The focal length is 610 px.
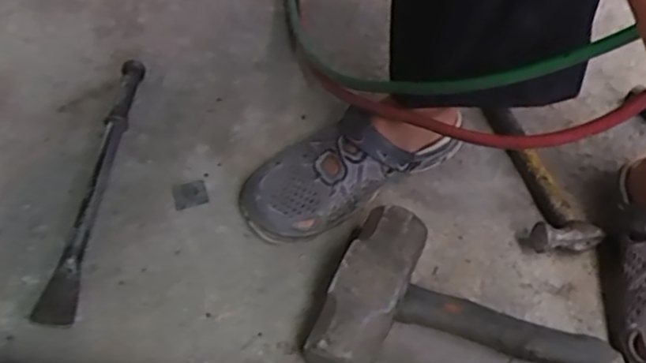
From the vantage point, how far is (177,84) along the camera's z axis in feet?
2.55

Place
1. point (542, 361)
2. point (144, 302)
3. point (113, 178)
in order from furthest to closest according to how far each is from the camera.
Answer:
1. point (113, 178)
2. point (144, 302)
3. point (542, 361)

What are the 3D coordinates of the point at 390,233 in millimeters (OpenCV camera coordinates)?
(62, 47, 561)

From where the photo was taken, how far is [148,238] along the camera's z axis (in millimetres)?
633

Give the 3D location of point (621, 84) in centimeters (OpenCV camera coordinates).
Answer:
(36.6, -11.8, 74.8)

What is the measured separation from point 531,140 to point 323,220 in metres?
0.21

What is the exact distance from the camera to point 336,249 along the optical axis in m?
0.62

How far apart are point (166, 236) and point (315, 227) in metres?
0.15

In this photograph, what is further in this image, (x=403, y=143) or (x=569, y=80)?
(x=403, y=143)

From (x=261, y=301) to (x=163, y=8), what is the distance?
1.662 feet

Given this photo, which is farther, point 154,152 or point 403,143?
point 154,152

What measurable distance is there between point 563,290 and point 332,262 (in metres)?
0.22

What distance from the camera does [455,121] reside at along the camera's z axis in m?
0.67

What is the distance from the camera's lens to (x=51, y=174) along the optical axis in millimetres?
684

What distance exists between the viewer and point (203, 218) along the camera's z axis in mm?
645

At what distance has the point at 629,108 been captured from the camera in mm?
474

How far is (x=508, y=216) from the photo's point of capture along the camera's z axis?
2.086ft

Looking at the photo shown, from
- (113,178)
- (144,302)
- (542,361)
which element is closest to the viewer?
(542,361)

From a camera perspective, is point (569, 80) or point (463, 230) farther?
point (463, 230)

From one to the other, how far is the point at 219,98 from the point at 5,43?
29.8 cm

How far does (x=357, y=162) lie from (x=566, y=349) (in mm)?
254

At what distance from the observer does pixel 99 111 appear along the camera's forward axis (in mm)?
762

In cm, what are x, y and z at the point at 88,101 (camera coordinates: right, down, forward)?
(-29.3, -10.0, 76.2)
